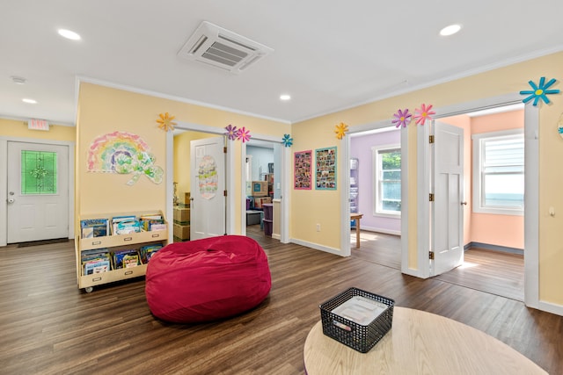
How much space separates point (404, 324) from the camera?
1.32 m

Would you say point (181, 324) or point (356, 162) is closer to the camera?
point (181, 324)

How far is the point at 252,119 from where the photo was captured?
16.1 feet

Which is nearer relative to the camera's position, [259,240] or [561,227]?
[561,227]

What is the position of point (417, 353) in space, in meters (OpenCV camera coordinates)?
(0.57, 0.70, 1.10)

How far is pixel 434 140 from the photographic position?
3.41 metres

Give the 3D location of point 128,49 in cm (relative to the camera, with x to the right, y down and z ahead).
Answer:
(-150, -136, 255)

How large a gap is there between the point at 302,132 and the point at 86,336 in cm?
441

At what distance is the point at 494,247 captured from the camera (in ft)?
15.8

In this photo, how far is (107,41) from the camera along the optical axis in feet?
7.92

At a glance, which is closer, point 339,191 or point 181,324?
point 181,324

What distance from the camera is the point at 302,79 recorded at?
129 inches

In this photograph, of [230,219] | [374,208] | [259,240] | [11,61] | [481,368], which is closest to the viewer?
[481,368]

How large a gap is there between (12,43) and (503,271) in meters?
6.32

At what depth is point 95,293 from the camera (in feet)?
9.64

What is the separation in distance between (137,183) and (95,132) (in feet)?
2.61

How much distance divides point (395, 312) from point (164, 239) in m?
2.96

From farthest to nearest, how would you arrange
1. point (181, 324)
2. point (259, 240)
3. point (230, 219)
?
point (259, 240) > point (230, 219) > point (181, 324)

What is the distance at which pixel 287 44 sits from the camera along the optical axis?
2.45 metres

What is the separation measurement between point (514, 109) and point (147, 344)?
20.1 ft

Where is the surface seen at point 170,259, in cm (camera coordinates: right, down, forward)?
(-106, 69, 248)

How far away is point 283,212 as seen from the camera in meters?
5.41

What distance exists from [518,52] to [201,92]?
3722mm
